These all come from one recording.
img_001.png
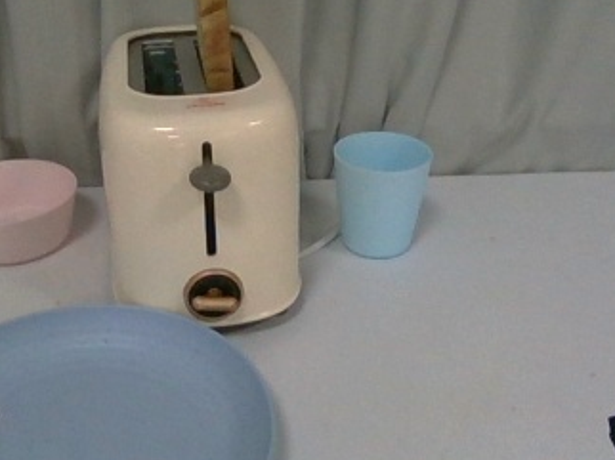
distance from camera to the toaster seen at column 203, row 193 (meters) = 0.471
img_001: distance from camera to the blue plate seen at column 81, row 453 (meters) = 0.425
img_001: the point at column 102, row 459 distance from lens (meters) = 0.423
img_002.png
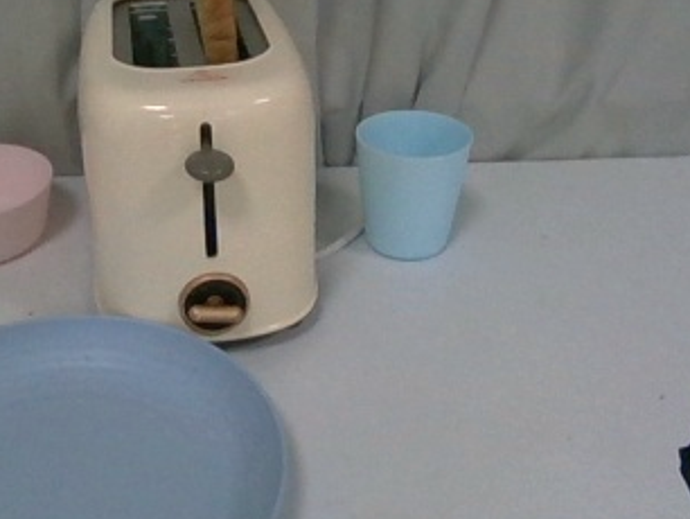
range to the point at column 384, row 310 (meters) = 0.581
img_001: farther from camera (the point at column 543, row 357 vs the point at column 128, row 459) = point at column 543, row 357
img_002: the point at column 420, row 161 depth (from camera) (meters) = 0.587
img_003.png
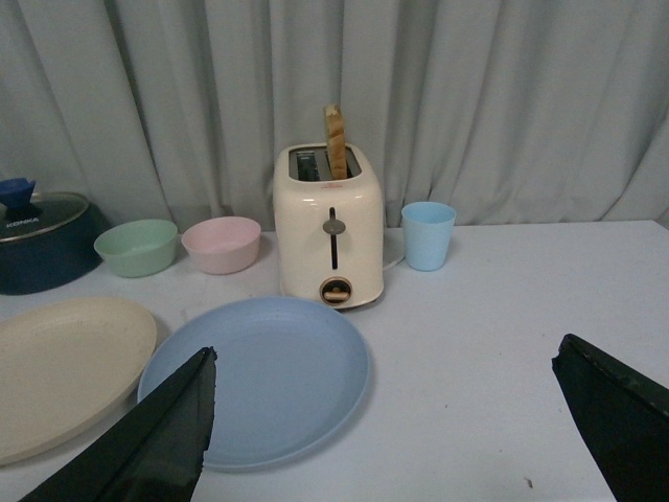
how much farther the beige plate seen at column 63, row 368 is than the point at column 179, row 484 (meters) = 0.373
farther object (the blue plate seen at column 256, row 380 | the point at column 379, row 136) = point at column 379, row 136
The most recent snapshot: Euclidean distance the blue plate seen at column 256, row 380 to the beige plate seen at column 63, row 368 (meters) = 0.218
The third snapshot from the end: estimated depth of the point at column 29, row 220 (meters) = 0.582
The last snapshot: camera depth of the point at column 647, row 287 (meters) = 0.570
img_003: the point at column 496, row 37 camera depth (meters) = 0.561
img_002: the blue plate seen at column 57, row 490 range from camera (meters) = 0.426
